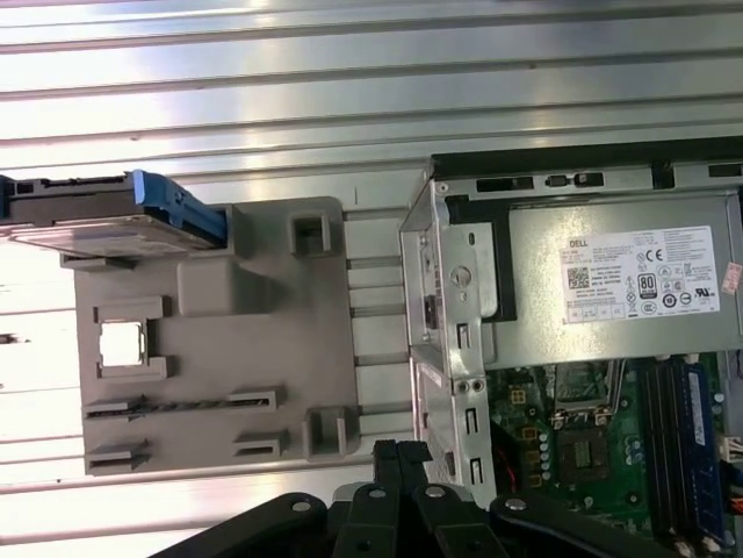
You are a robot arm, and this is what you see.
How much is the width of the square chip at 582,448? Answer in a sentence.
The square chip at 582,448 has a width of 4.1 cm.
How far off is the square chip at 582,448 from whoever took this picture? Answer in a sentence.
The square chip at 582,448 appears at a camera distance of 35.9 cm.
